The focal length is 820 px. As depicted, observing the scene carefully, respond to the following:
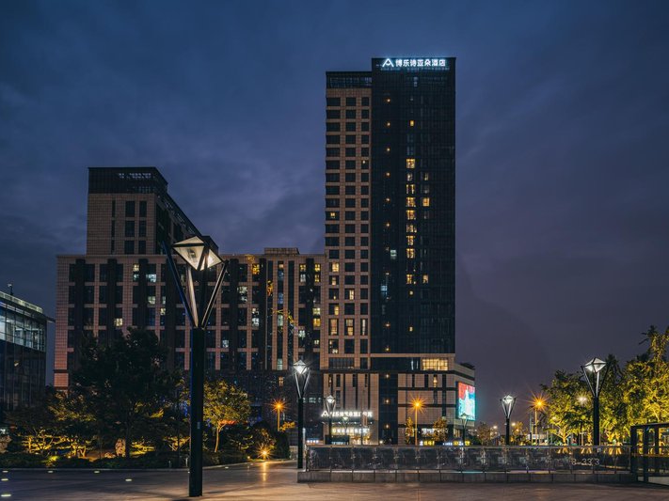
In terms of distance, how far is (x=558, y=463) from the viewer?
115 ft

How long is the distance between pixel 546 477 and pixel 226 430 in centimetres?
3663

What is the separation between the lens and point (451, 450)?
34745mm

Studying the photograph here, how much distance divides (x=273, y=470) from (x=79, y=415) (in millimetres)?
13882

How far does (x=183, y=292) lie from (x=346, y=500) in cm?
860

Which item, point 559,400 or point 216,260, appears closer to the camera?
point 216,260

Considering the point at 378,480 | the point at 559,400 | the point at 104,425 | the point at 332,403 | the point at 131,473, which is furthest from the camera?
the point at 559,400

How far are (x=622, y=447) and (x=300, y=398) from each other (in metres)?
17.7

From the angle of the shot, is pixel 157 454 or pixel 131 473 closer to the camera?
pixel 131 473

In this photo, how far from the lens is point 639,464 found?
3544 cm

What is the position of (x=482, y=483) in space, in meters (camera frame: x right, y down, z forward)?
(6.06, 9.57, 33.59)

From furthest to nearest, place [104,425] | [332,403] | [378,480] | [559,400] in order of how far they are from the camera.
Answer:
[559,400] > [332,403] > [104,425] > [378,480]

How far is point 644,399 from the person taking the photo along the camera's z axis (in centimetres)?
5276

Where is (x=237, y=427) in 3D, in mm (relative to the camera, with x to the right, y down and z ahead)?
(-7955, 14514, 67084)

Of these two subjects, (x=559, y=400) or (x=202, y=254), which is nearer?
(x=202, y=254)

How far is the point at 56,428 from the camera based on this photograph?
49693 millimetres

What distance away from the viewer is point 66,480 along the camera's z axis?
1383 inches

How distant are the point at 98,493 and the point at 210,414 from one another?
36833 millimetres

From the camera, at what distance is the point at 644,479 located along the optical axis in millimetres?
34976

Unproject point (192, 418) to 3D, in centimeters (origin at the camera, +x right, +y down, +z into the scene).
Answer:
(-451, 534, 2593)

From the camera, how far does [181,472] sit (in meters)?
41.7

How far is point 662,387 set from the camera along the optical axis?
5230 cm

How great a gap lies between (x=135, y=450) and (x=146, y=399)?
520cm
